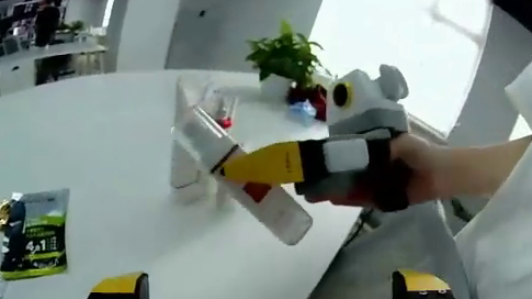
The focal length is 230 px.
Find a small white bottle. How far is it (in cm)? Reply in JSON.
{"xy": [199, 133], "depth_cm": 14.9}
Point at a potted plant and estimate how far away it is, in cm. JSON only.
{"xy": [283, 59], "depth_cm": 91.4}
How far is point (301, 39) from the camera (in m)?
0.969
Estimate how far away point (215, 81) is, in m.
1.113
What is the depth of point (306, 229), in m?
0.171
